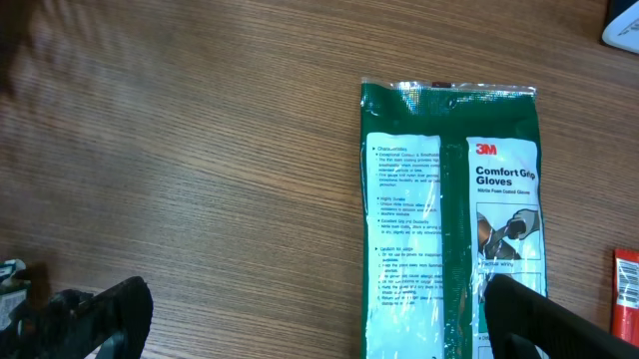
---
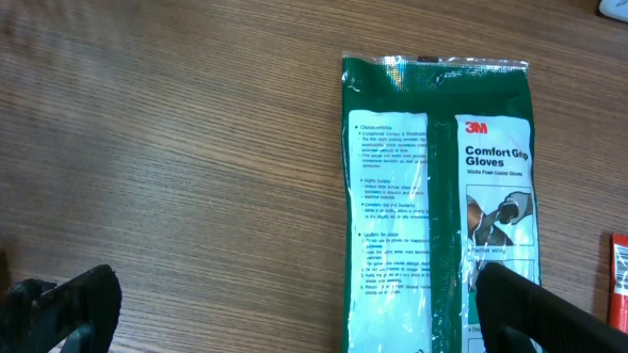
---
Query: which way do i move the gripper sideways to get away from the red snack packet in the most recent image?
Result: left
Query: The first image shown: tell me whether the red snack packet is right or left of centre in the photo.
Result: right
